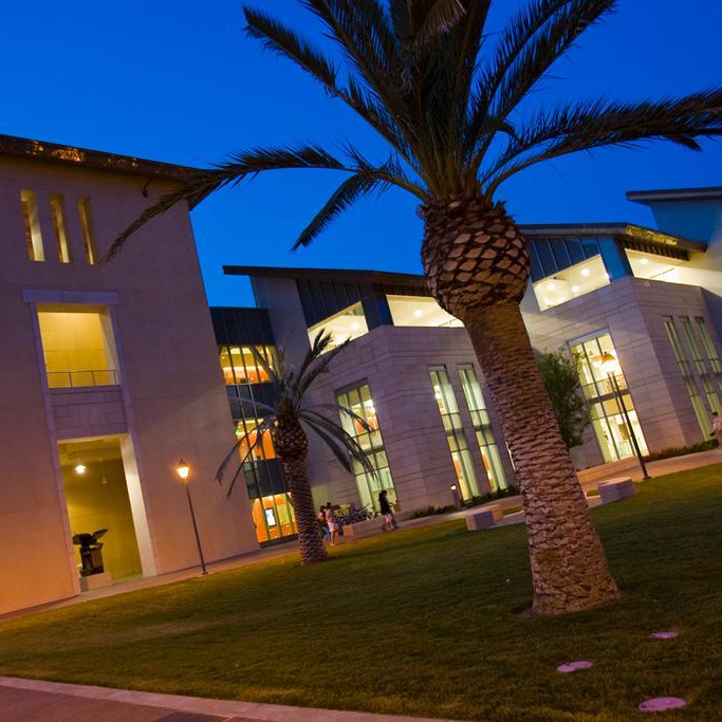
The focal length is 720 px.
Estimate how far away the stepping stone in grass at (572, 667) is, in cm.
540.6
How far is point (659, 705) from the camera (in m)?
4.254
